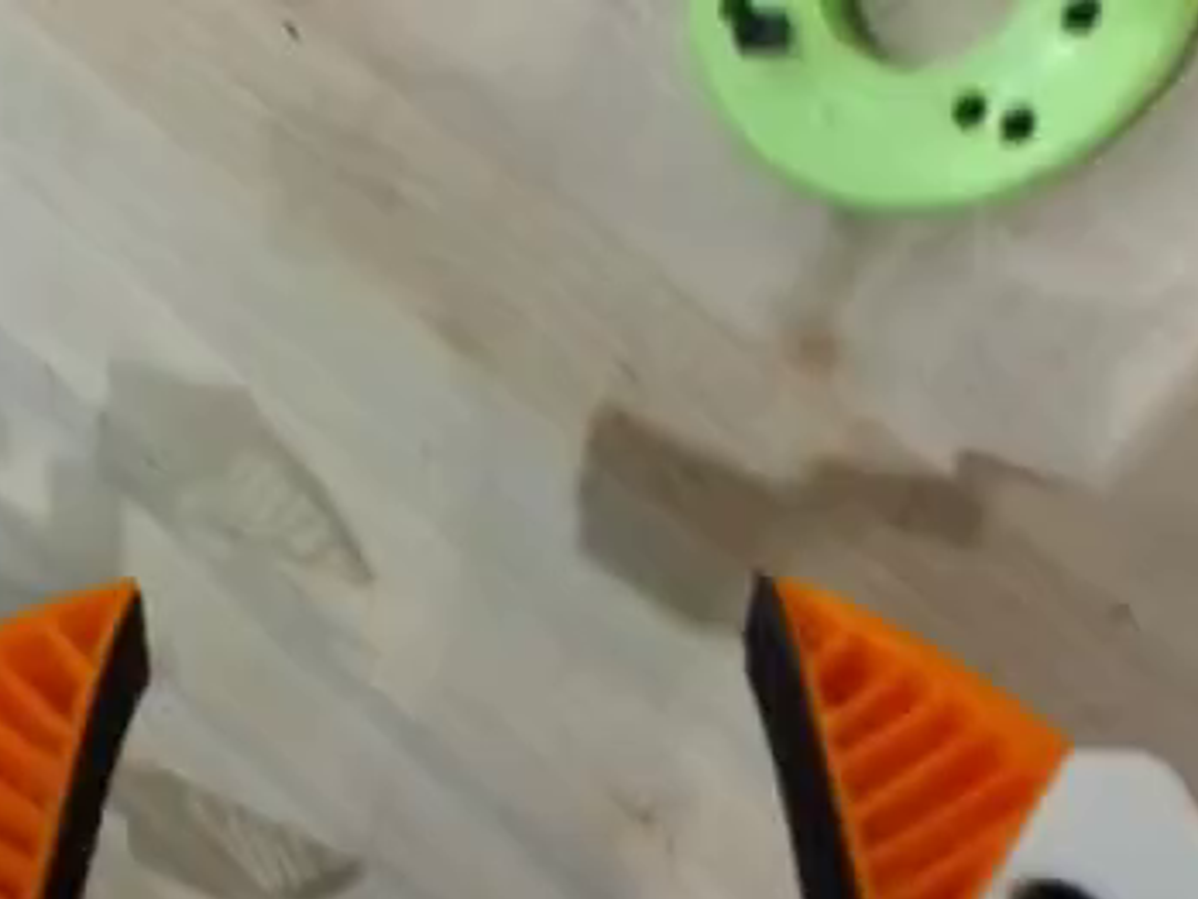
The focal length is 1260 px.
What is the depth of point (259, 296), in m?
0.346
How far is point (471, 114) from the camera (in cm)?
29.7
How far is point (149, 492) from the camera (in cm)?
39.0
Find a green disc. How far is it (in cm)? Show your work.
Location: (938, 135)
Opposite edges: (722, 106), (1144, 106)
Span in pixels = 1144 - 722 = 422 px
Physical span ~ 7.4 cm
Depth = focal length * physical span / span in pixels = 1260 * 7.4 / 422 = 22.1 cm
